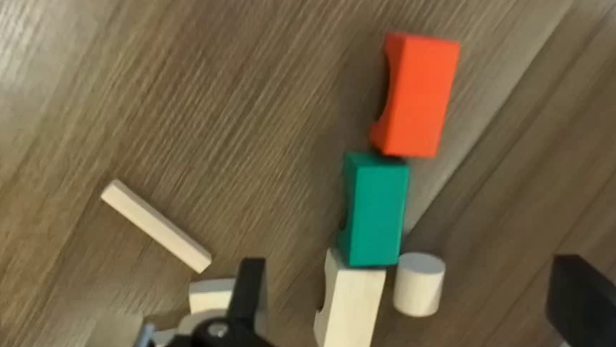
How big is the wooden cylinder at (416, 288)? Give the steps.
Real span ≈ 4.1 cm
Opposite edges: (412, 316), (423, 253)
Apparent span = √((423 − 412)² + (316 − 253)²) = 64 px
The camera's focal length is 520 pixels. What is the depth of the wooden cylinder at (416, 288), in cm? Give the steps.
Distance = focal length × real span ÷ apparent span = 520 × 4.1 ÷ 64 = 33.3 cm
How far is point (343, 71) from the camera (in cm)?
28.8
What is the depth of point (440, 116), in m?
0.276
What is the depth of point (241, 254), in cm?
31.7
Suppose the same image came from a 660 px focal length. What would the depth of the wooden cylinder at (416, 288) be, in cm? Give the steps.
Distance = focal length × real span ÷ apparent span = 660 × 4.1 ÷ 64 = 42.3 cm
